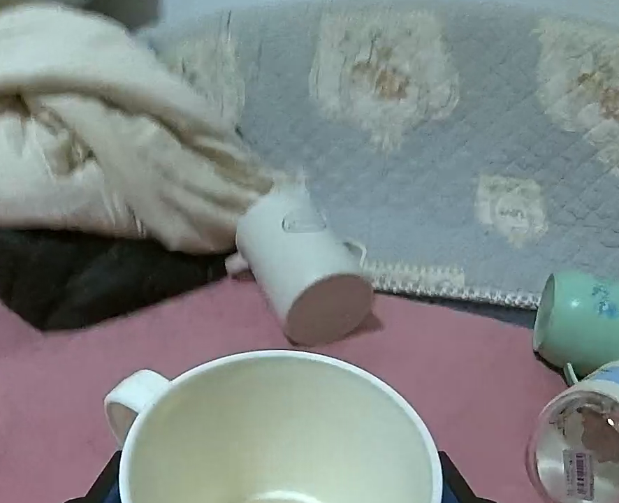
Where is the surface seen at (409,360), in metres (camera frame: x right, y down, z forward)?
(0.076, 0.080, 0.310)

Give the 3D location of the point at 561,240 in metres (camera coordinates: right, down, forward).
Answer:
(0.291, -0.026, 0.439)

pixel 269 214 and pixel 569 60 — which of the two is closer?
pixel 269 214

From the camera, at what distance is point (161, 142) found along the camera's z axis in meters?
0.38

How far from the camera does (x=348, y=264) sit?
1.011 ft

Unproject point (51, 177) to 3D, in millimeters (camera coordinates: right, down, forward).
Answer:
(-222, -76, 326)

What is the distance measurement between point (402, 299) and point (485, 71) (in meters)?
0.31

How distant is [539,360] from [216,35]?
59.5 centimetres

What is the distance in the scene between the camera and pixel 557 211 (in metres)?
0.45

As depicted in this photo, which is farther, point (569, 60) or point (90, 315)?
point (569, 60)

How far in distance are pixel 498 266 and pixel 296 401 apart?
0.38m

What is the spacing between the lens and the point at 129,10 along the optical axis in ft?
2.26

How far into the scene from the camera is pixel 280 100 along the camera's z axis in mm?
567

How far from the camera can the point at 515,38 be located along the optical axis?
0.45 meters

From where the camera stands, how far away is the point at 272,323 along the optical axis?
352 mm

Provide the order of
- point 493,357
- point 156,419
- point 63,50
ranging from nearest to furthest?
point 156,419 → point 493,357 → point 63,50

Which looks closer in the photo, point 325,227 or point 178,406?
point 178,406

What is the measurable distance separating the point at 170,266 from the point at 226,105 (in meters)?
0.30

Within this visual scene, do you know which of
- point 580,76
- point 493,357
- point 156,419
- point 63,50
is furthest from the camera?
point 580,76

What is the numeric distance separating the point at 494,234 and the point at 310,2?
40.0 centimetres

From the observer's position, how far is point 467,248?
463 millimetres

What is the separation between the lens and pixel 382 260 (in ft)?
1.58

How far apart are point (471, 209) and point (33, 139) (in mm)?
470
